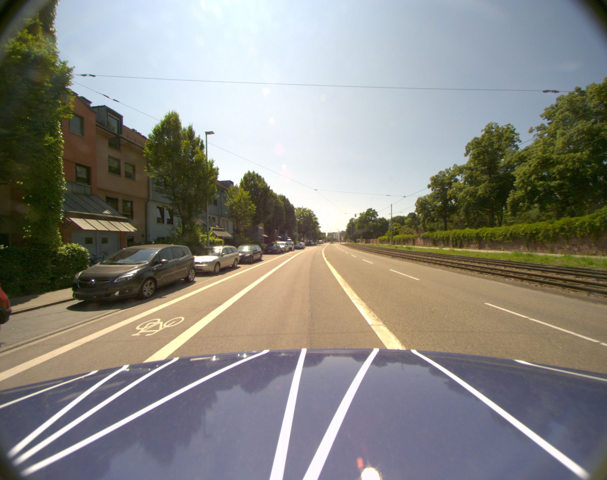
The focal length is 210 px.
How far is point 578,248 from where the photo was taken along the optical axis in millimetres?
17188

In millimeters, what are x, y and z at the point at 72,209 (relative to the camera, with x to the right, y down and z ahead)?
(-11341, -1578, 10391)

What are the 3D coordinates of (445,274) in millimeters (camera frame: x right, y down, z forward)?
(7395, 1703, 11234)

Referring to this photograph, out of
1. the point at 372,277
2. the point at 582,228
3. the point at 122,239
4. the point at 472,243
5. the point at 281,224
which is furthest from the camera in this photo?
the point at 281,224

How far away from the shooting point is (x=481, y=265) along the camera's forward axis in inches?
628

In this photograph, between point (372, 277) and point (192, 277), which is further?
point (372, 277)

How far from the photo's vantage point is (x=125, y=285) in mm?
5677

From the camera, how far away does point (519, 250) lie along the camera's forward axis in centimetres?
2231

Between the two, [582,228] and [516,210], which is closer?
[582,228]

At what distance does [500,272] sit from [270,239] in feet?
140

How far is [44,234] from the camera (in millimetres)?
7087

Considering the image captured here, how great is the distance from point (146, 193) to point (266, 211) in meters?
17.8

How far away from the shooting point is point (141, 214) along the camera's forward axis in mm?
16788

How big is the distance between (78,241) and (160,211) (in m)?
9.34

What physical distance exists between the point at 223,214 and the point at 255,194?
6.06 meters

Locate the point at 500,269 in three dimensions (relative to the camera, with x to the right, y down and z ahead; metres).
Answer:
(11.56, 1.60, 12.61)

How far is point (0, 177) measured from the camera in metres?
6.02

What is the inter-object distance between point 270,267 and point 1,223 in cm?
1256

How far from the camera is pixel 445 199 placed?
4050 cm

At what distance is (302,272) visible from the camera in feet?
37.8

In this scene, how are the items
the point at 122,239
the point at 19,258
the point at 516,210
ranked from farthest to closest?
the point at 516,210, the point at 122,239, the point at 19,258

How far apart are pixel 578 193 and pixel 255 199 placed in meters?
34.4
